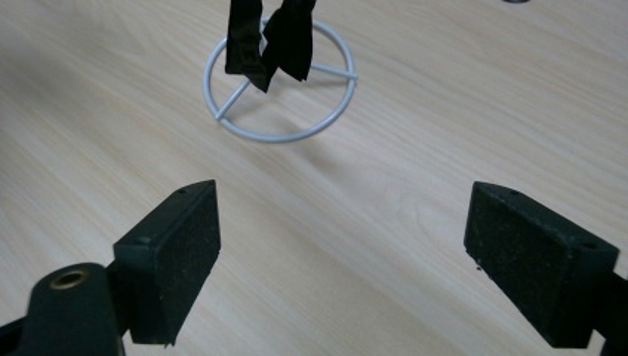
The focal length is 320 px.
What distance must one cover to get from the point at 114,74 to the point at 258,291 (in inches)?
9.46

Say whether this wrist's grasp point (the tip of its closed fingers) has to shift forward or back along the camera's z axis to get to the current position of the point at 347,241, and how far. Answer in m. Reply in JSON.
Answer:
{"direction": "forward", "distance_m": 0.123}

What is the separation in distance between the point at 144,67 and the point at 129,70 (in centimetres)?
1.4

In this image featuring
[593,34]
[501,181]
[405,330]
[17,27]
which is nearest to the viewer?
[405,330]

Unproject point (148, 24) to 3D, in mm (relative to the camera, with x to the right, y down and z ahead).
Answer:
(-164, -153, 319)

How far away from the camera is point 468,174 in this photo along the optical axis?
0.821 ft

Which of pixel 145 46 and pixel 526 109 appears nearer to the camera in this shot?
pixel 526 109

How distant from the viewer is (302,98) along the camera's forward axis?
11.04 inches

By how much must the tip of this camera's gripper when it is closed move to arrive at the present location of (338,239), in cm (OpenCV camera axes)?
(0.9, 3.9, 12.4)

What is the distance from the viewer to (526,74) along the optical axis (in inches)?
11.07

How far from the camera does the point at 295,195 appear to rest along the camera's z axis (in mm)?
249

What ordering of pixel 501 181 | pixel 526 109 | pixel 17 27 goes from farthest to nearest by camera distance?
1. pixel 17 27
2. pixel 526 109
3. pixel 501 181

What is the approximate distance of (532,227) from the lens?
0.074 metres

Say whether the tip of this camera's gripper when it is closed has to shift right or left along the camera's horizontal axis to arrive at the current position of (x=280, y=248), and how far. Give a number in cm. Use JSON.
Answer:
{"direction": "left", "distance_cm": 3.3}

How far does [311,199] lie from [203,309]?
0.108 metres

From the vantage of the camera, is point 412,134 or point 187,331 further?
point 412,134

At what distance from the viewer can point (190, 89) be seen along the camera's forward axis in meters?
0.289

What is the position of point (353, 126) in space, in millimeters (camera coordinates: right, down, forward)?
(33, -42, 269)

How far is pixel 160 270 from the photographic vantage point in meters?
0.065

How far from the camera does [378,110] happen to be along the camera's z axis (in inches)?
10.78

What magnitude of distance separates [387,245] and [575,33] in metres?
0.269

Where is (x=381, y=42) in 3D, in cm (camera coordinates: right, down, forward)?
(6.3, -12.6, 30.0)

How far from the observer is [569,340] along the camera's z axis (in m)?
0.069

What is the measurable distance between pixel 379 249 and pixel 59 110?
303 millimetres

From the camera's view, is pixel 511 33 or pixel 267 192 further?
pixel 511 33

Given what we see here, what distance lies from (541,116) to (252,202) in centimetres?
24.8

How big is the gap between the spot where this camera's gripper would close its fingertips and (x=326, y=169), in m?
0.144
